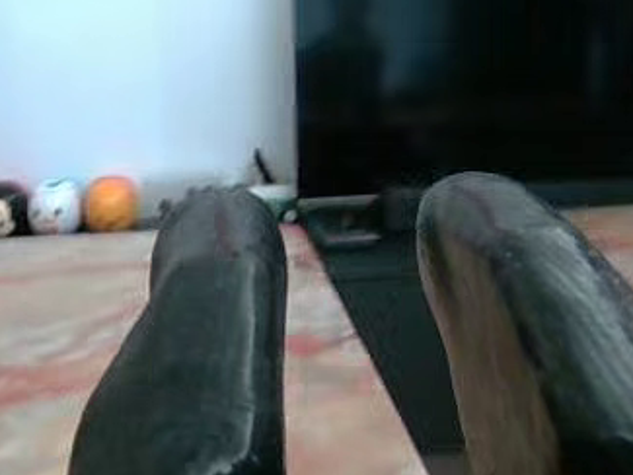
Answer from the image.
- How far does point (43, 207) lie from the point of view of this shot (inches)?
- Depth: 57.0 inches.
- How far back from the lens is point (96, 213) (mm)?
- I'd estimate 1471 millimetres.
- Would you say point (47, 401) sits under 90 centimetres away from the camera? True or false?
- True
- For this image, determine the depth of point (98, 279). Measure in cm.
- Roughly 74.6 centimetres.
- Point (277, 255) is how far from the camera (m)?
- Roughly 0.081 metres from the viewpoint.
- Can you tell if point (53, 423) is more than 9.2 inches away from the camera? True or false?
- True
